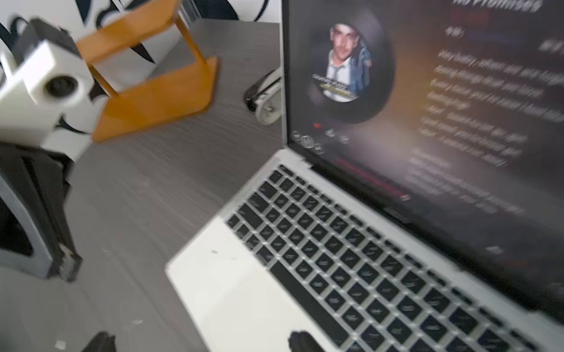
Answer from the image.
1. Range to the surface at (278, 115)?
about 44.5 cm
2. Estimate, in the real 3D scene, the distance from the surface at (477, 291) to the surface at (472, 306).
about 1.2 cm
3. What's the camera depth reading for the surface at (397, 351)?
about 27.1 cm
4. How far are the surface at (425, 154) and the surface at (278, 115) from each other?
about 22.3 cm
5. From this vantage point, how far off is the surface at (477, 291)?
about 28.2 cm
